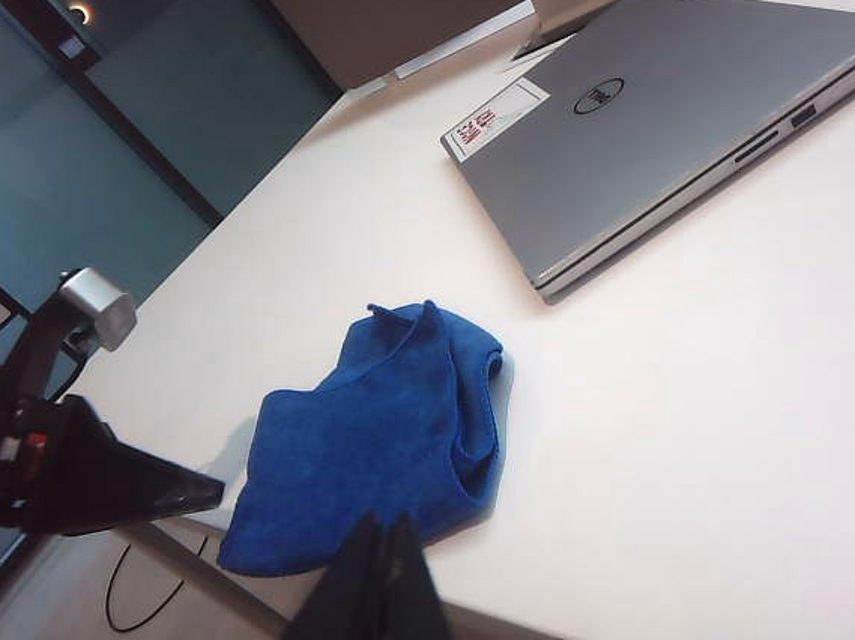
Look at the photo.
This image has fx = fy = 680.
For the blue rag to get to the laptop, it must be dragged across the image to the right.
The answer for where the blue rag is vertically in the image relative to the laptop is down.
